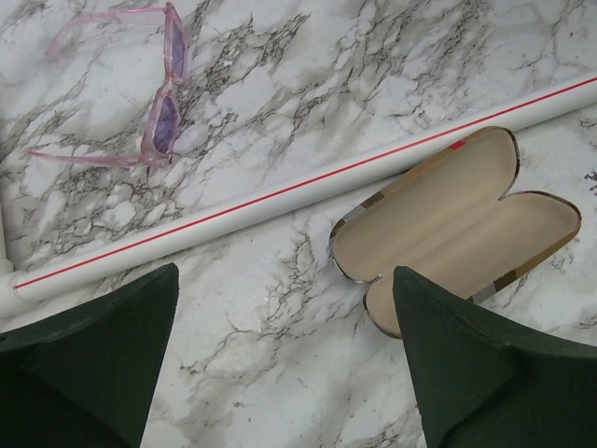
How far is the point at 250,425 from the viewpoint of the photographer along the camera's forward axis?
278 millimetres

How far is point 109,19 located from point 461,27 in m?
0.352

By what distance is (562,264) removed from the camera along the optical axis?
27.6cm

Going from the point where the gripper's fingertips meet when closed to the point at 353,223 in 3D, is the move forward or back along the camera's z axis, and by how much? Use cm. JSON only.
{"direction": "forward", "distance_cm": 10.5}

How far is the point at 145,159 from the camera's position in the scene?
1.105 ft

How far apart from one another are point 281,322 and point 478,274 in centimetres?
15.6

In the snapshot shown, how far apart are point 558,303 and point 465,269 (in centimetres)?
7.0

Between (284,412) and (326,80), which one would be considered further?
(326,80)

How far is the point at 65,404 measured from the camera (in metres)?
0.078

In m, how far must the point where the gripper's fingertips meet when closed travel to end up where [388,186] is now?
0.138

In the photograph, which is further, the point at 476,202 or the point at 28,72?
the point at 28,72

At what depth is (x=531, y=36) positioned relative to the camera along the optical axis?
31.9cm

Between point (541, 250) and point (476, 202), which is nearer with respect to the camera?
point (541, 250)

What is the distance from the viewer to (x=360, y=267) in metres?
0.284

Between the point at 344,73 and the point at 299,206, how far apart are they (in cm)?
13.6

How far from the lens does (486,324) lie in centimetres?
8.6

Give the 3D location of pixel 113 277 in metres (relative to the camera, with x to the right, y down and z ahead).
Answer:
(-0.164, 0.043, 0.316)

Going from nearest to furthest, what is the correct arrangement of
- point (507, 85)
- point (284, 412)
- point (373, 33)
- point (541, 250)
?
point (541, 250) → point (284, 412) → point (507, 85) → point (373, 33)

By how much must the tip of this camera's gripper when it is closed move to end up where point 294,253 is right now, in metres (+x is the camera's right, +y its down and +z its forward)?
(0.001, 0.002, 0.153)

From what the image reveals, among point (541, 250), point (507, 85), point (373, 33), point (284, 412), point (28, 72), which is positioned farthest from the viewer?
point (28, 72)

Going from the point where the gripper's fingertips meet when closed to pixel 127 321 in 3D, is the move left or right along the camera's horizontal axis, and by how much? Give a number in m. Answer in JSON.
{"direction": "left", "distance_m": 0.043}

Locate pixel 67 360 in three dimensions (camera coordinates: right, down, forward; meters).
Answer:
(-0.050, 0.028, 0.078)

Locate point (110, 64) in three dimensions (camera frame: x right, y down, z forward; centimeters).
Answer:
(-19.3, -16.5, 36.6)

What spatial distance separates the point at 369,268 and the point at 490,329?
8.09 inches

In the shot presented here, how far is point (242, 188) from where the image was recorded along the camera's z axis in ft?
1.051

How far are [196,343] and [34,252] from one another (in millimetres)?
178

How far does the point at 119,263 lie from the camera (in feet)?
0.961
